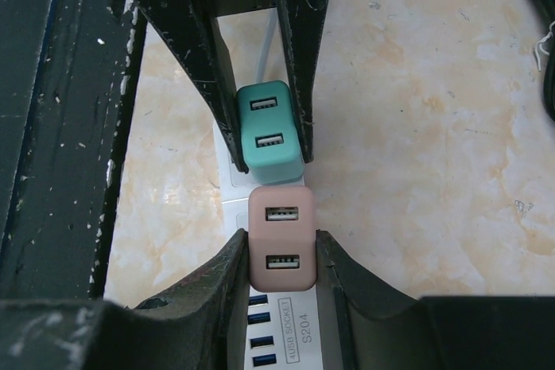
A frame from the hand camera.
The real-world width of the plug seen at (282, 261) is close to 2.5 centimeters.
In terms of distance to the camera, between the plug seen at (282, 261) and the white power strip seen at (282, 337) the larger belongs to the white power strip.
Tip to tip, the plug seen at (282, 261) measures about 3.9 centimeters.
